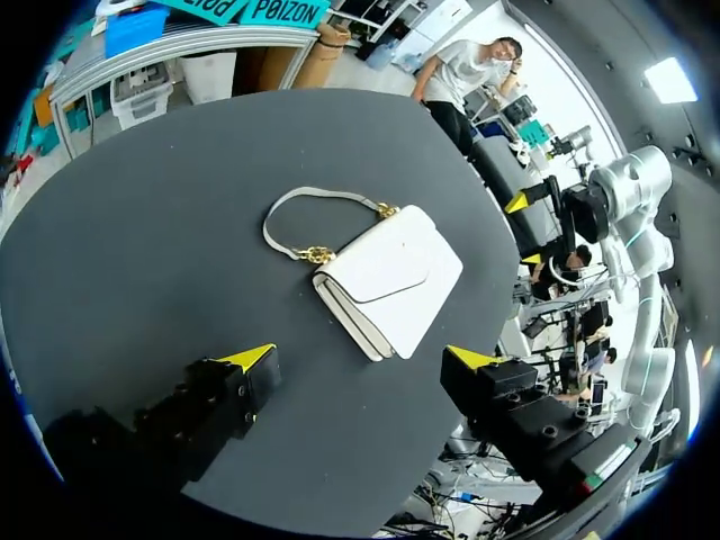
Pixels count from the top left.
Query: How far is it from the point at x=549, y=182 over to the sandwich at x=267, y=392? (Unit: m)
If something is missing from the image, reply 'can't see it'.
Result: can't see it
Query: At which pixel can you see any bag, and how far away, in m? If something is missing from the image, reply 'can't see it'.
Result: x=390, y=278, 0.280m
